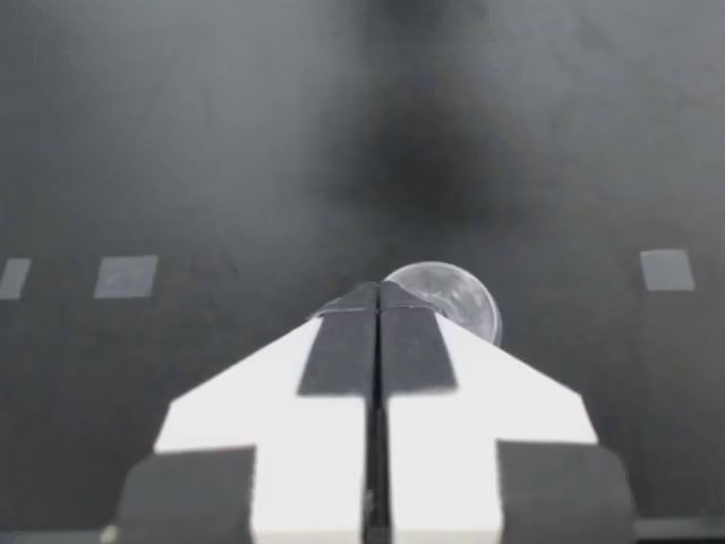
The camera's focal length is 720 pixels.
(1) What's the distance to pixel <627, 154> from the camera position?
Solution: 0.311m
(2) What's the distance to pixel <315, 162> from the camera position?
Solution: 0.315m
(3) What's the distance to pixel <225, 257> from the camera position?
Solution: 0.293m
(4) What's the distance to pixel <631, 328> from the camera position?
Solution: 0.271m
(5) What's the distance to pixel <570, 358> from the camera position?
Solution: 0.266m
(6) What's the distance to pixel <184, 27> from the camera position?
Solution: 0.360m
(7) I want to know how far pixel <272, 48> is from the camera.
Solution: 0.350m
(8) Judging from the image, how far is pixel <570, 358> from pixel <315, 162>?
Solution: 0.136m
